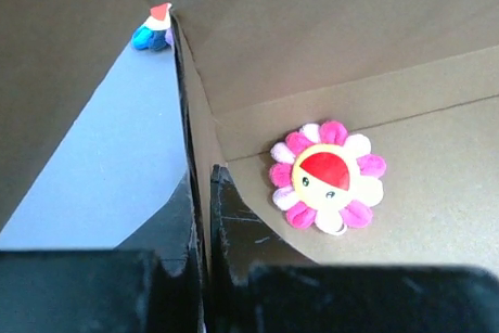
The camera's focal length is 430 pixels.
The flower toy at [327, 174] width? About 6.4 cm across.
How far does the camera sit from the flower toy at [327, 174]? The camera is 24.5 cm from the flower toy at [327, 174].
